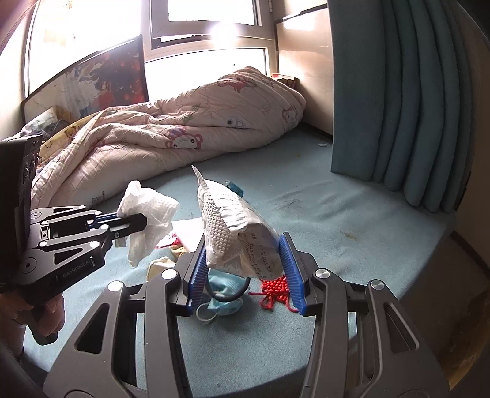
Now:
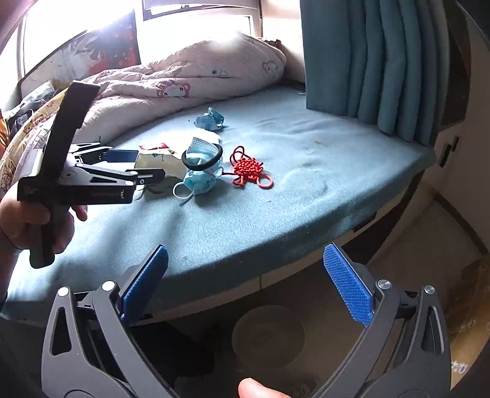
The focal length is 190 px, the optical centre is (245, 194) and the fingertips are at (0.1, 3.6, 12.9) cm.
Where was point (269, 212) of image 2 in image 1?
[298, 342]
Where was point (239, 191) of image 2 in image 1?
[268, 314]
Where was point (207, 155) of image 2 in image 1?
[232, 281]
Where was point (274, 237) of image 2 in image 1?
[301, 367]
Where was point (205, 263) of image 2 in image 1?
[238, 390]
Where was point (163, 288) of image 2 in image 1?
out of view
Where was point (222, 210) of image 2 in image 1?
[251, 338]
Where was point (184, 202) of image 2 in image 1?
[209, 322]
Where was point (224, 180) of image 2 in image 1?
[251, 298]
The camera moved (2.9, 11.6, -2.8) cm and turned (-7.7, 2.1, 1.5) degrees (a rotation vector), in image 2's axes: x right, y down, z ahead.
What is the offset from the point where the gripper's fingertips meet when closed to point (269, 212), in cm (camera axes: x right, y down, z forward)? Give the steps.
In image 1: (298, 342)
Lens distortion: too large to triangulate
Estimated depth ~ 20.1 cm
Right of the camera = (x - centre x) * depth / focal length = (269 - 245) * 20.1 / 190 = 2.5 cm
Down from the camera = (y - centre y) * depth / focal length = (212 - 194) * 20.1 / 190 = 1.9 cm
Offset = (right, down, depth) - fingertips = (2.5, 1.9, 20.1) - (0.1, 3.6, 12.9) = (2.4, -1.7, 7.2) cm
Would the fingertips close on that exact spot? no
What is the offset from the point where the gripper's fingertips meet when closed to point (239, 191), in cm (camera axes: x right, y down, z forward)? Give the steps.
In image 1: (268, 314)
Lens distortion: too large to triangulate
Estimated depth ~ 23.1 cm
Right of the camera = (x - centre x) * depth / focal length = (239 - 245) * 23.1 / 190 = -0.7 cm
Down from the camera = (y - centre y) * depth / focal length = (191 - 194) * 23.1 / 190 = -0.4 cm
Offset = (right, down, depth) - fingertips = (-0.7, -0.4, 23.1) - (0.1, 3.6, 12.9) = (-0.8, -4.0, 10.2) cm
Would the fingertips close on that exact spot? no
